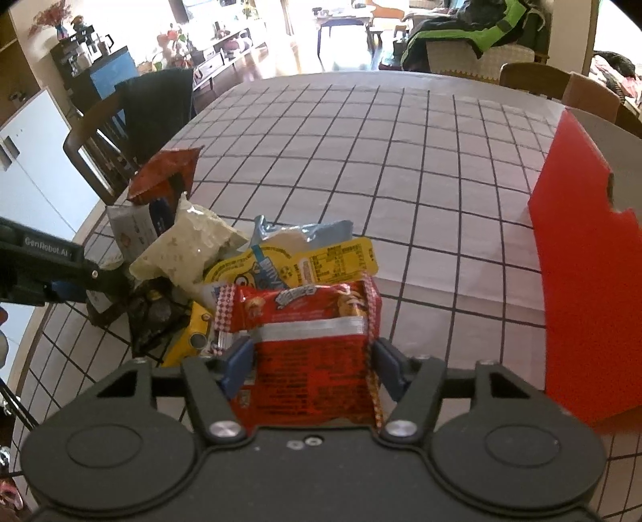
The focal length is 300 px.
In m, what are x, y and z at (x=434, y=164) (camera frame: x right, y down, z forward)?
(0.120, -0.111, 0.268)

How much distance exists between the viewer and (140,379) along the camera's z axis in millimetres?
69

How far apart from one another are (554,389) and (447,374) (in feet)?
0.406

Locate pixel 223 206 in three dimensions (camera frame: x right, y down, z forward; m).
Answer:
(-0.090, -0.067, 0.278)

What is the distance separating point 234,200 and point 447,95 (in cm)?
34.4

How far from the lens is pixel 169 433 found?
0.050 metres

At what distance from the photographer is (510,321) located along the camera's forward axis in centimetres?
17.3

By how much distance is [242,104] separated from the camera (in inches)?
16.45

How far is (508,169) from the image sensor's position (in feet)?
0.826

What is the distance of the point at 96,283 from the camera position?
183 millimetres

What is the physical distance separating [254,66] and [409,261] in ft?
12.075

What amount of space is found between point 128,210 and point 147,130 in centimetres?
88.5

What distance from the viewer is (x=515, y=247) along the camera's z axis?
202mm

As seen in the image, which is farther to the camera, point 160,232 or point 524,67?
point 524,67

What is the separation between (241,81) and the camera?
2.610 meters

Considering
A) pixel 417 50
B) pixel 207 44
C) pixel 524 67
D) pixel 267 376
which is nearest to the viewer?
pixel 267 376

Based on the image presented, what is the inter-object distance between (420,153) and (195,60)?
3.010 m

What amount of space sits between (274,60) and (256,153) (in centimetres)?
355.9

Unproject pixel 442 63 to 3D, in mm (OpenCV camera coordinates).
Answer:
(741, -1231, 1297)

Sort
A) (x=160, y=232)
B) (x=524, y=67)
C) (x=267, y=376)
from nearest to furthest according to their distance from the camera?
(x=267, y=376), (x=160, y=232), (x=524, y=67)

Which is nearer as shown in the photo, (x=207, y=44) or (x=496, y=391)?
(x=496, y=391)

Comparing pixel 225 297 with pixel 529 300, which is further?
pixel 529 300

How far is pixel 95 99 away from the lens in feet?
4.307
